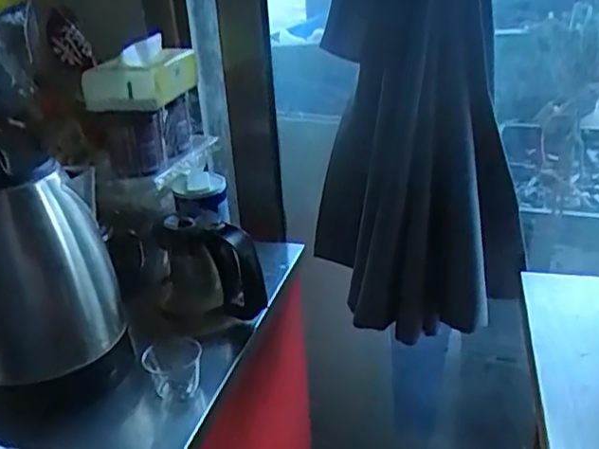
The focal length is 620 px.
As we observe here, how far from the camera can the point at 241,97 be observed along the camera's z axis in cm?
79.5

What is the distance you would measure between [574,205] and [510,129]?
0.194 metres

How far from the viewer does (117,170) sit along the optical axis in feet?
2.293

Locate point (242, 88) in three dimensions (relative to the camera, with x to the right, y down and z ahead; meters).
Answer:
(-0.073, -0.172, 0.786)

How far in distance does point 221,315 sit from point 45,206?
22.7cm

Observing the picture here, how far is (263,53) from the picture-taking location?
755 millimetres

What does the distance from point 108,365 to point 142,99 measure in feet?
0.921

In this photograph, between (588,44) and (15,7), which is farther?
(588,44)

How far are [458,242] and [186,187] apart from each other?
1.031 ft

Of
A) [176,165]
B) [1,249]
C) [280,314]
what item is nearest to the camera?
[1,249]

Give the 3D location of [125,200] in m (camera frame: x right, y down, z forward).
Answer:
(-0.200, -0.028, 0.713)

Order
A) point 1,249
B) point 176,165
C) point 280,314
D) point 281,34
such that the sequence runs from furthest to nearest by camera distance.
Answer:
point 281,34, point 280,314, point 176,165, point 1,249

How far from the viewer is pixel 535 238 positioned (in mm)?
1088

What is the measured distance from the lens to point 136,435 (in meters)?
0.616

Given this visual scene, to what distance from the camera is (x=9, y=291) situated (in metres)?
0.543

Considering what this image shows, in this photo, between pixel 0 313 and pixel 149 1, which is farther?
pixel 149 1

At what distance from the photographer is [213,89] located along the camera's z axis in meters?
0.843

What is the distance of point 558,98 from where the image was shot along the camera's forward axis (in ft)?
3.226

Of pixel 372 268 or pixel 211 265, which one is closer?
pixel 211 265

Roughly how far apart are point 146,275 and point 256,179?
0.218 meters

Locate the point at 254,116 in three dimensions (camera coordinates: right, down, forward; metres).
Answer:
(-0.058, -0.139, 0.801)

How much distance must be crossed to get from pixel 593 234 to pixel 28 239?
934 mm

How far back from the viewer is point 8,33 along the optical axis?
2.156 feet
